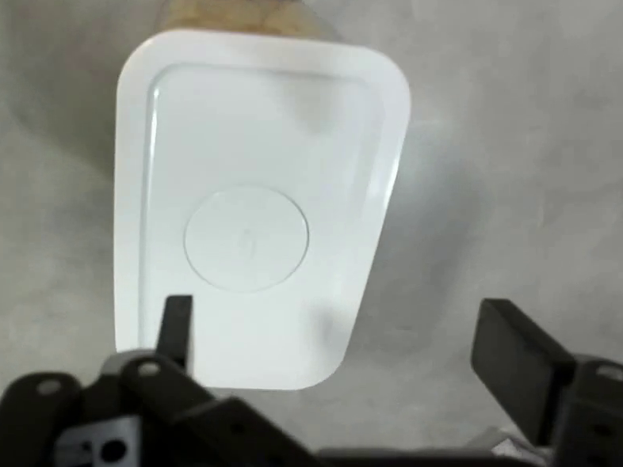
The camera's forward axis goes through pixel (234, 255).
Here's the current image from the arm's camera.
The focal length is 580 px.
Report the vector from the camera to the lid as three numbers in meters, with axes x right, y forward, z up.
0.010, 0.205, 0.048
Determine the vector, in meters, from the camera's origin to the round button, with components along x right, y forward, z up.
0.005, 0.228, 0.010
